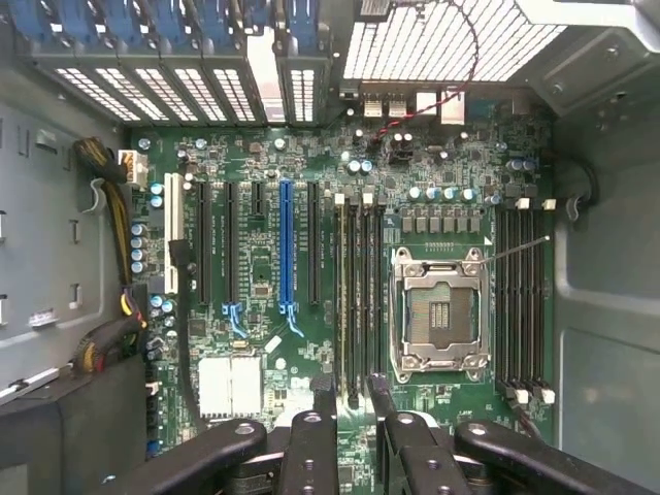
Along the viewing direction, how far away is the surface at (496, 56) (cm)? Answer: From where the picture was taken, the surface at (496, 56) is about 24.0 cm away.
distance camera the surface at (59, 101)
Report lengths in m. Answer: Seen from the camera, the surface at (59, 101) lies at a depth of 0.227 m.
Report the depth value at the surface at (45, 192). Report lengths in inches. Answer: The depth of the surface at (45, 192) is 8.5 in.
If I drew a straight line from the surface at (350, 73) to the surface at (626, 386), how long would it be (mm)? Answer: The real-world distance between the surface at (350, 73) and the surface at (626, 386) is approximately 263 mm.
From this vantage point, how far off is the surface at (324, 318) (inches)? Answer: From the viewpoint of this photo, the surface at (324, 318) is 12.2 in away.
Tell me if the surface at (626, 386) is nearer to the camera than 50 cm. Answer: Yes.
